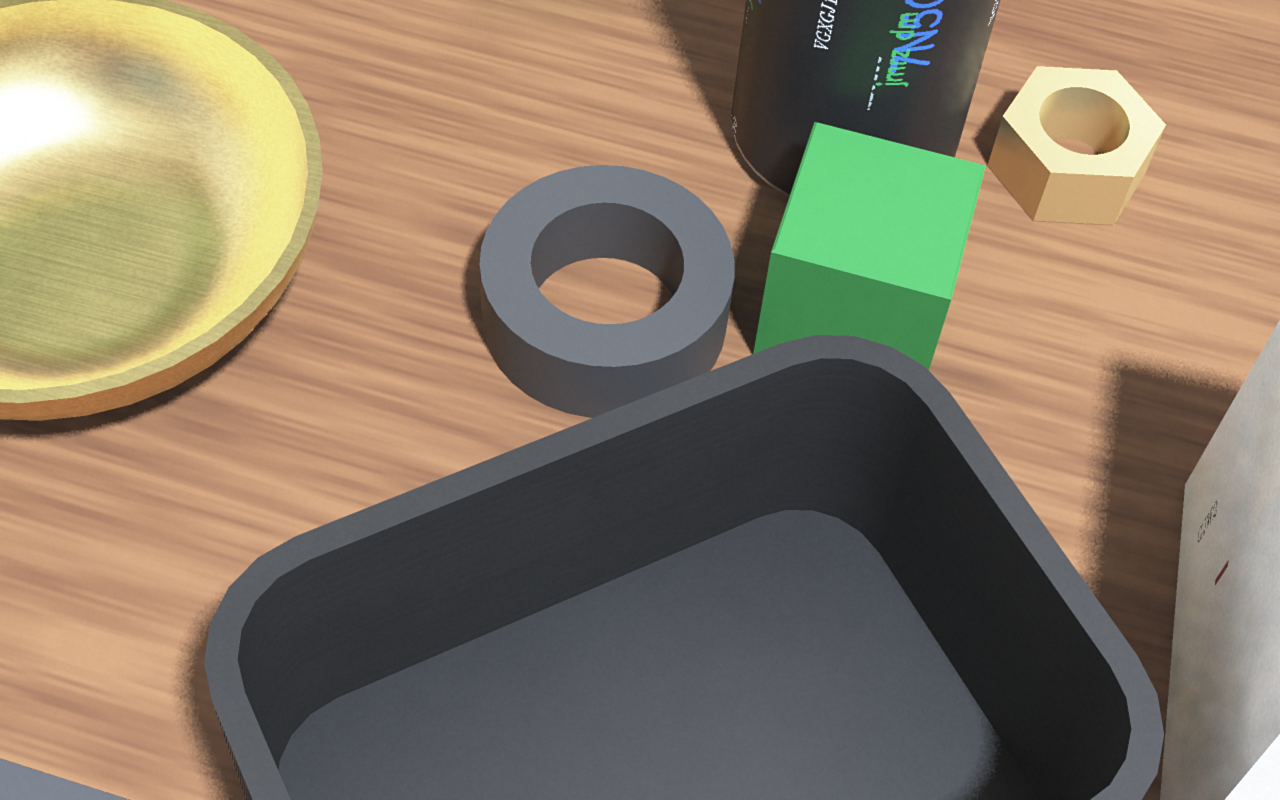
<question>Check if the nut at pixel column 1084, row 119 is closer to camera than the surface at column 1242, row 497. Write 1 for yes and 0 for no.</question>
<answer>0</answer>
<question>Camera-to-block at pixel column 869, row 243 range? (Unit: cm)</question>
<answer>36.6 cm</answer>
<question>which is nearer, the surface at column 1038, row 698 or the surface at column 1162, row 152</question>
<answer>the surface at column 1038, row 698</answer>
<question>Calculate the distance from the block at pixel column 869, row 243 to the nut at pixel column 1084, row 119. (Unit: cm)</question>
<answer>9.1 cm</answer>
<question>How far is the surface at column 526, row 786 from me, looking through this camera? (Unit: cm)</question>
<answer>33.5 cm</answer>
<question>The surface at column 393, row 640 is how far from the camera? (Unit: cm)</question>
<answer>33.5 cm</answer>
<question>How far away from the viewer does the surface at column 921, row 281 sit? (Unit: cm)</question>
<answer>36.1 cm</answer>
